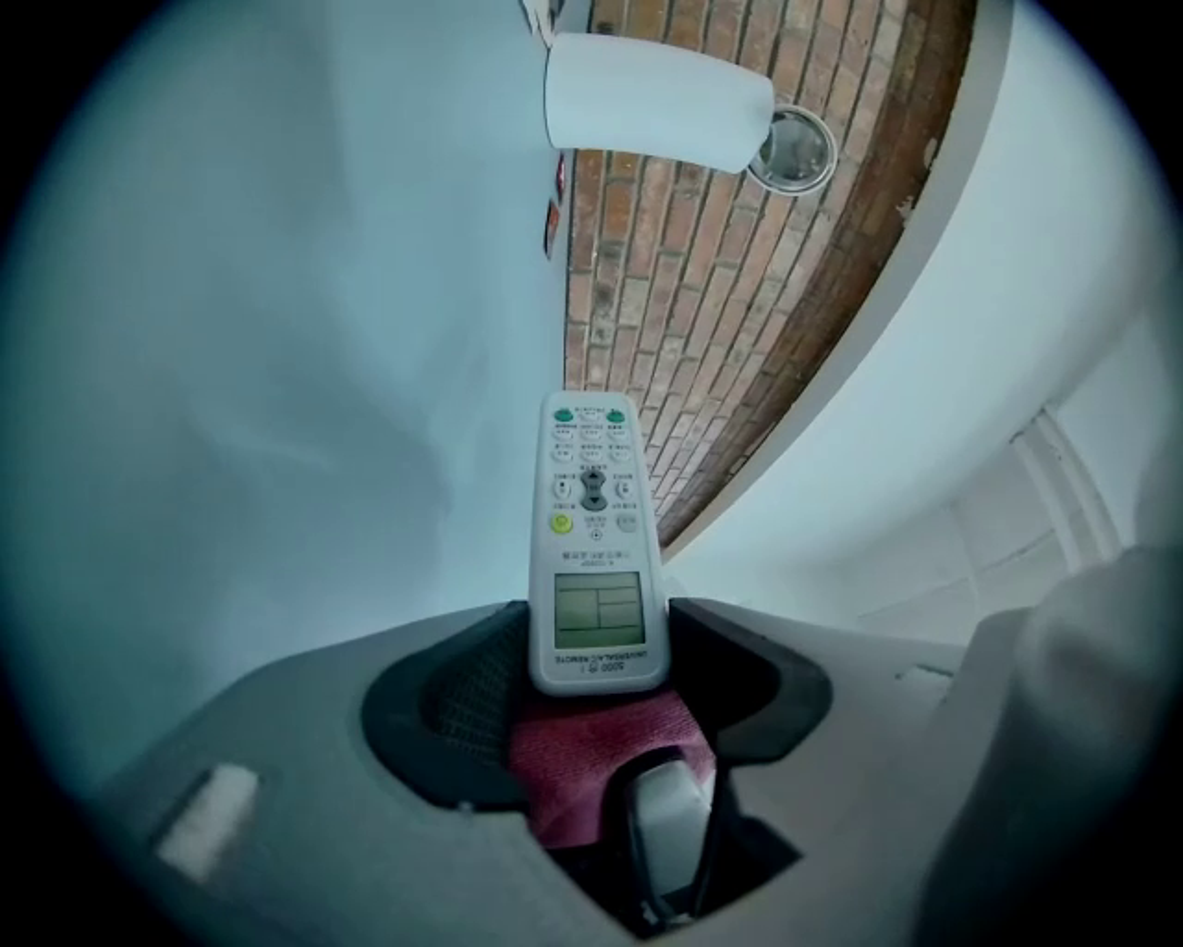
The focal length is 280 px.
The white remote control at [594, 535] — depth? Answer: Around 9.6 cm.
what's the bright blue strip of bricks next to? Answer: the bricks are reddish-brown, not blue; they're next to white surfaces
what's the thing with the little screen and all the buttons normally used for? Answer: controlling an air conditioner
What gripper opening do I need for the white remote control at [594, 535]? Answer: Around 4.4 cm.
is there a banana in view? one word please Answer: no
